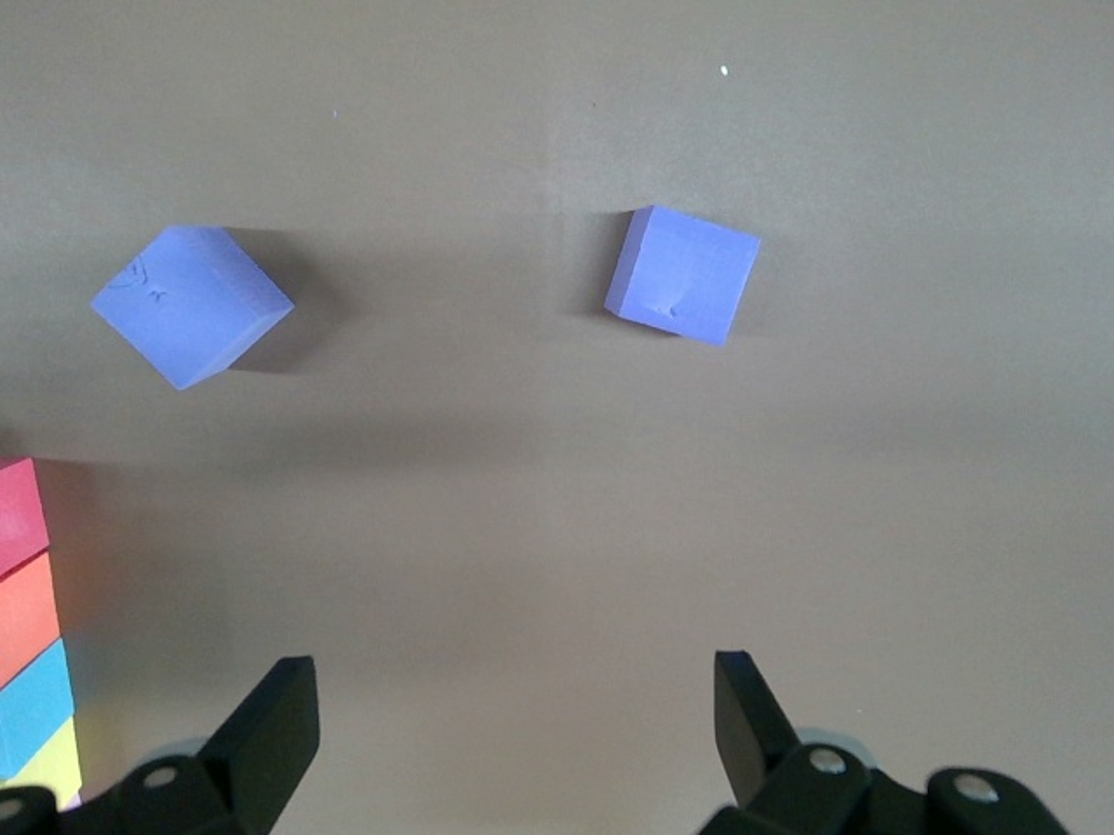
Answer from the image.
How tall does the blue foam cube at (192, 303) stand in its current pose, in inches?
It stands 2.4 in high.

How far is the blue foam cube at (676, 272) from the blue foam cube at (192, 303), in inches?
Around 9.7 in.

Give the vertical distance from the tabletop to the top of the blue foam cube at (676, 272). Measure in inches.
Its top is 2.3 in up.

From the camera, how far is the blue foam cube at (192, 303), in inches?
About 13.3 in.

